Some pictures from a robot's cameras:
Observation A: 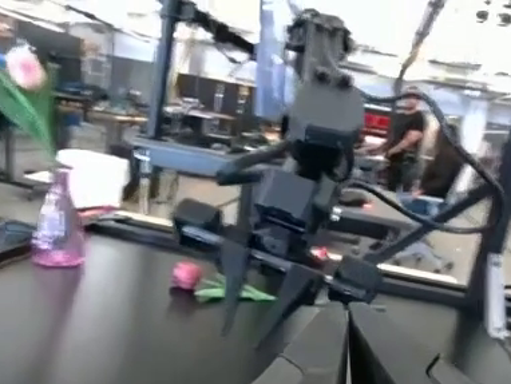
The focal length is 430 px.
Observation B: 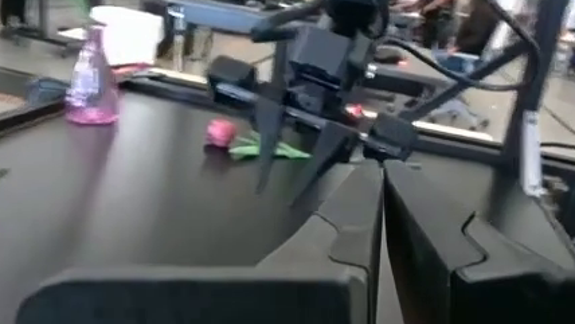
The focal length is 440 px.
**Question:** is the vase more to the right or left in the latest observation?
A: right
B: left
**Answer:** B

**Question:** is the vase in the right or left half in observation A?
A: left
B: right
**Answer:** A

